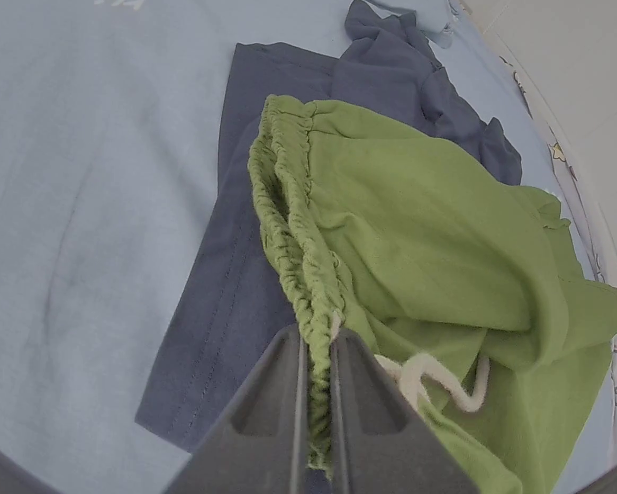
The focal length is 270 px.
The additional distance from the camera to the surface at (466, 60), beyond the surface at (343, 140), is 23 cm.
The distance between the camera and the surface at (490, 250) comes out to 11 cm.
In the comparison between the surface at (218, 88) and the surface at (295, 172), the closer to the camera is the surface at (295, 172).
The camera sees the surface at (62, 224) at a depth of 11 cm.
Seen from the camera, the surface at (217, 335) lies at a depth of 12 cm.
